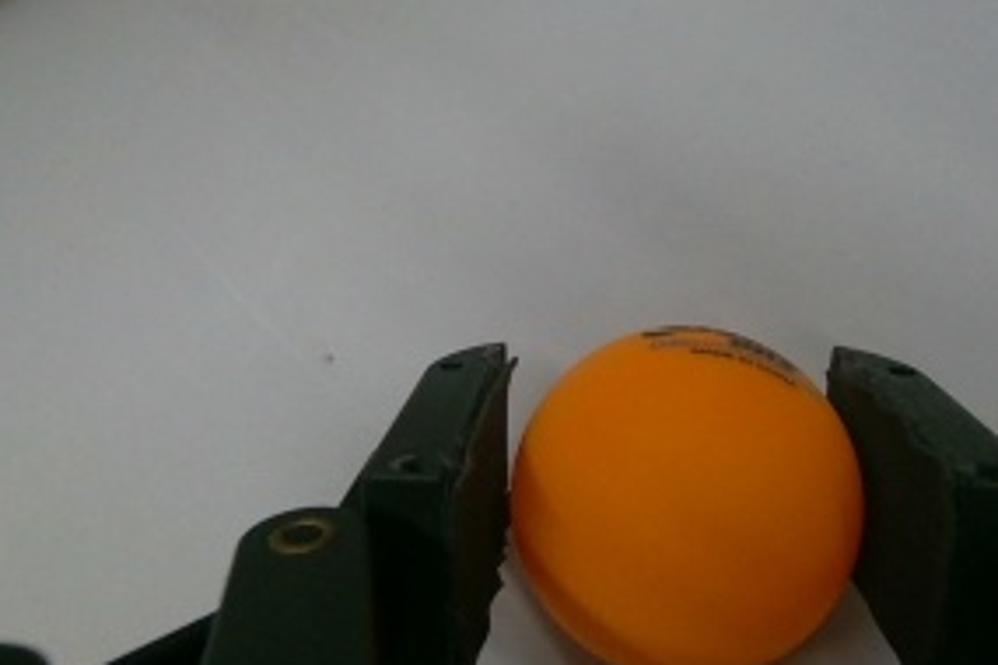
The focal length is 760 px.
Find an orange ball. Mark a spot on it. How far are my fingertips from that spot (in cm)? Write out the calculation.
Where the fingertips would meet: at (650, 390), depth ≈ 11.2 cm
Orange ball: at (688, 502), depth ≈ 7.0 cm
Ahead = object depth − fingertip depth = 7.0 − 11.2 = -4.2 cm
Right of the fingertips ≈ 0.0 cm
Down from the fingertips ≈ 0.8 cm
Distance = √(ahead² + right² + down²) = √((-4.2)² + 0.0² + 0.8²) = 4.3 cm
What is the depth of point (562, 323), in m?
0.124
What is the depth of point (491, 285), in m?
0.128
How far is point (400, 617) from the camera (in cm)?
6.6
